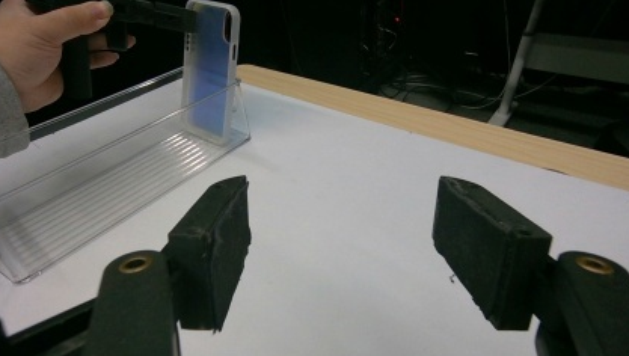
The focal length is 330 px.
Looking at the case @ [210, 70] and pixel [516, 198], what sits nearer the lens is pixel [516, 198].
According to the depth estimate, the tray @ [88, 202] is 12.6 inches from the camera.
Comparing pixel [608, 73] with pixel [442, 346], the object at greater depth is pixel [608, 73].
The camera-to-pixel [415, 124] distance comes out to 16.6 inches.
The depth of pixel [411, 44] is 72.6 inches.
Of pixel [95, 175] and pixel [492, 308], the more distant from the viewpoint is pixel [95, 175].
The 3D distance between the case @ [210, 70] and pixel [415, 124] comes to 10.1 inches.
